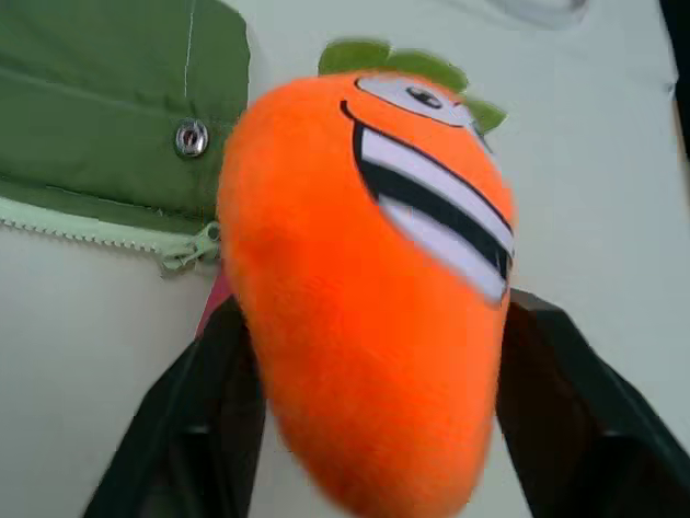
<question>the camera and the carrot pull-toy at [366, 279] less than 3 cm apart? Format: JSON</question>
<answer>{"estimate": false}</answer>
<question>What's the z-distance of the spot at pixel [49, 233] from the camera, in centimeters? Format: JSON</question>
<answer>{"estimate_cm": 14.5}</answer>
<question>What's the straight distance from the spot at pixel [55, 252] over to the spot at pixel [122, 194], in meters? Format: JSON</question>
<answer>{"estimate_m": 0.029}</answer>
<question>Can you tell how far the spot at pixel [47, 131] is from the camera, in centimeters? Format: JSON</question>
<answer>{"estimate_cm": 15.0}</answer>
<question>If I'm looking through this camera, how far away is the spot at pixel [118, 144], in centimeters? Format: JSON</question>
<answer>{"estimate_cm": 15.5}</answer>
